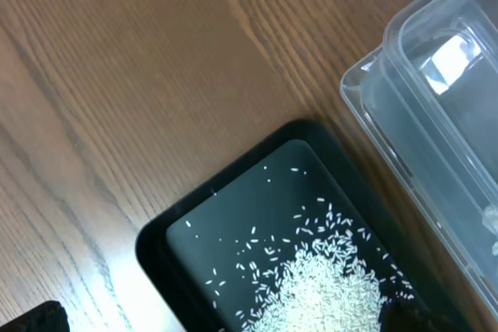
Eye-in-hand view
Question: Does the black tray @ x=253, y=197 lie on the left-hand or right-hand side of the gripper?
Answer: Right

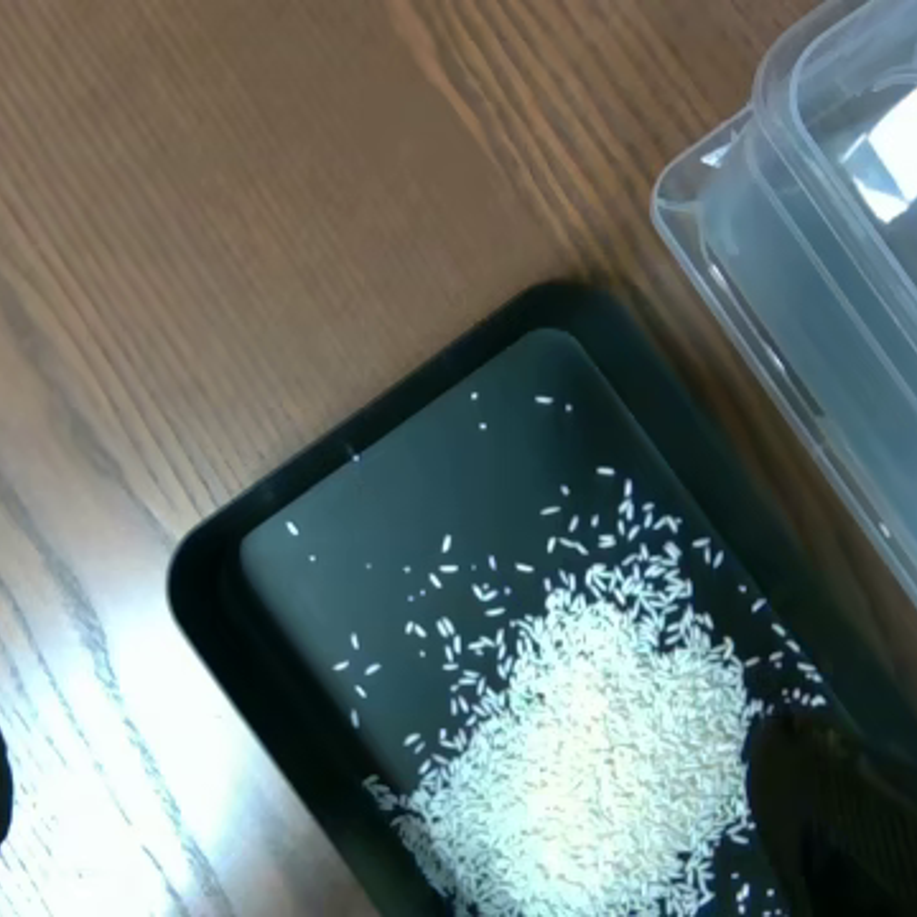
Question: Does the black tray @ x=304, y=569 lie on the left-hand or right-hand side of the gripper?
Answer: Left

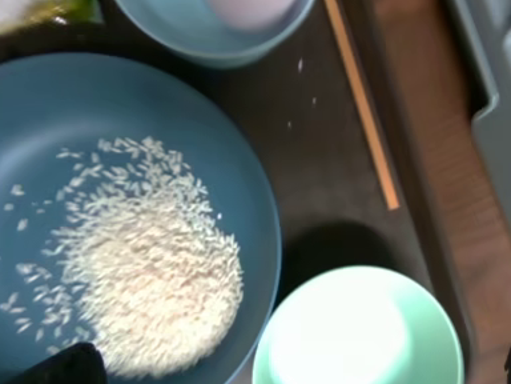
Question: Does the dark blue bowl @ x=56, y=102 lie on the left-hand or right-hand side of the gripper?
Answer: Left

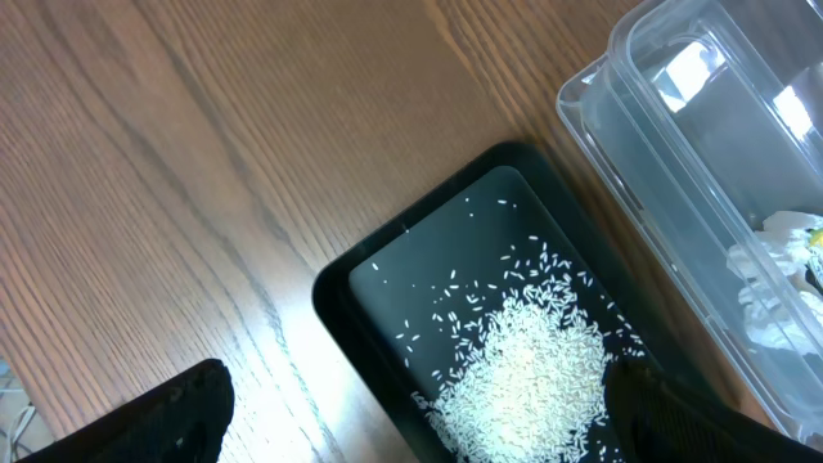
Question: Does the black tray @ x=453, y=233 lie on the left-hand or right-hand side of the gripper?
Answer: Right

